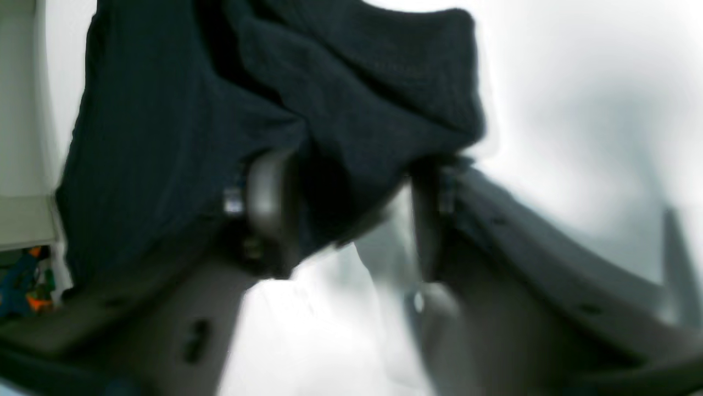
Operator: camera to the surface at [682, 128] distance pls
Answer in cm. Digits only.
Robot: 7.9
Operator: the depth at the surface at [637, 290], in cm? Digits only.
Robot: 8.7
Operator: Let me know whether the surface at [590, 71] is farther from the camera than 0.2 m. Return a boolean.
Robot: false
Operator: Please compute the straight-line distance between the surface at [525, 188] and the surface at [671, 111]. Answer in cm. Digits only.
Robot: 4.1
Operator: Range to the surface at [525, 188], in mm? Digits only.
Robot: 102
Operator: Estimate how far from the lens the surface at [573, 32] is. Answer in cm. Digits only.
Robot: 9.0
